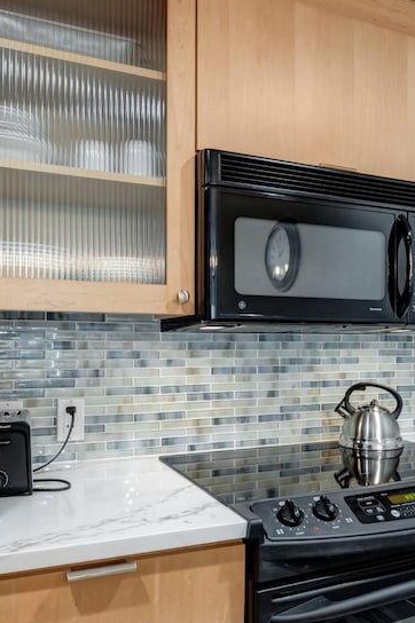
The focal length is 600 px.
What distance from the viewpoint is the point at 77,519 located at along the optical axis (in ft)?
4.01

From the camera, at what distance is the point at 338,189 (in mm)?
1660

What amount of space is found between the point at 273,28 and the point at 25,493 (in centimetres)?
135

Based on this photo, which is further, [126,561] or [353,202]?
[353,202]

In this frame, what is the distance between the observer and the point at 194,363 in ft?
6.24

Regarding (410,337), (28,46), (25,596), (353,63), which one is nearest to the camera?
(25,596)

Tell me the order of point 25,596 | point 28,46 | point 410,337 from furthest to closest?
1. point 410,337
2. point 28,46
3. point 25,596

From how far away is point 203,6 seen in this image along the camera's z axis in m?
1.61

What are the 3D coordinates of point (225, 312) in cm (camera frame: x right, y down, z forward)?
(5, 0, 150)

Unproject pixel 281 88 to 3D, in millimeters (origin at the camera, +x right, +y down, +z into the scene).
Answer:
(206, -602, 1682)

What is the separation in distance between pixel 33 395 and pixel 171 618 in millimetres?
796

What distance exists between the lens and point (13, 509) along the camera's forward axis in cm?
131

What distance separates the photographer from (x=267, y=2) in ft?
5.51

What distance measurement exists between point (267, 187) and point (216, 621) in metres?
1.04

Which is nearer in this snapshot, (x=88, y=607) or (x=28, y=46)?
(x=88, y=607)

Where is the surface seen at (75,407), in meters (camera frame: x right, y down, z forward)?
(-0.37, 0.28, 1.75)

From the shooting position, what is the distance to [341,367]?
2114 mm

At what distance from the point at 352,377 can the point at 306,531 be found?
987 millimetres

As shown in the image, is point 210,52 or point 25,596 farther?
point 210,52

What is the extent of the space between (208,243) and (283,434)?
807 mm

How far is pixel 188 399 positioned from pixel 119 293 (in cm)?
52

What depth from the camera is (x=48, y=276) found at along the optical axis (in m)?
1.48

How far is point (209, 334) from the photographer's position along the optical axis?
193 cm
